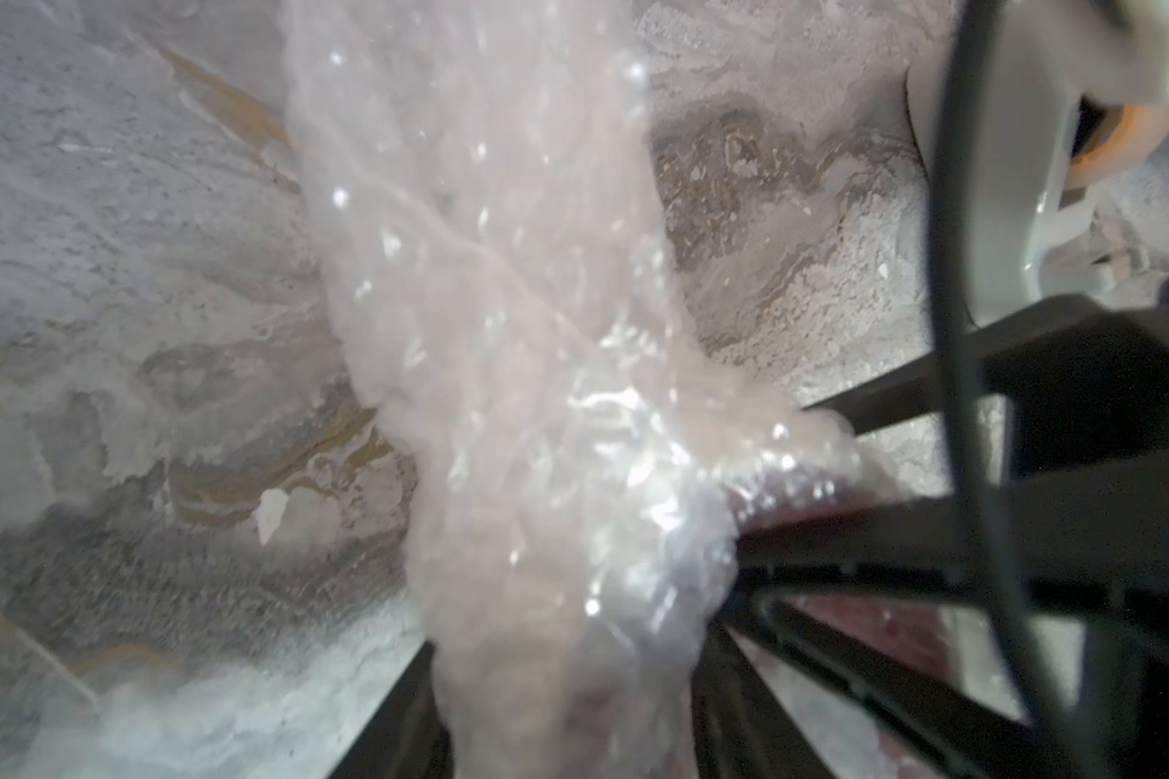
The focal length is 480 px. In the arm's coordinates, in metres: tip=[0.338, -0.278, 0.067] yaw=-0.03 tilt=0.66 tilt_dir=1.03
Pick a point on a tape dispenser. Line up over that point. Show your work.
Tape dispenser: pixel (1058, 148)
Spot straight below the gripper: (516, 558)
Error right in the picture ~ 0.193 m
Error up in the picture ~ 0.132 m
Picture right, in the arm's axes = (cos(yaw), sin(yaw)) = (cos(-0.03), sin(-0.03)) = (1.000, -0.030)
Picture up, in the arm's axes = (-sin(yaw), cos(yaw)) = (0.030, 1.000)
Move = error right * picture right + error up * picture up = 0.193 * (1.000, -0.030) + 0.132 * (0.030, 1.000) = (0.197, 0.126) m
New position = tip + move = (0.338, -0.278) + (0.197, 0.126) = (0.535, -0.152) m
Length of the move = sqrt(0.197**2 + 0.126**2) = 0.234 m
Lined up before moving (within 0.02 m)? 0.234 >= 0.02, so no
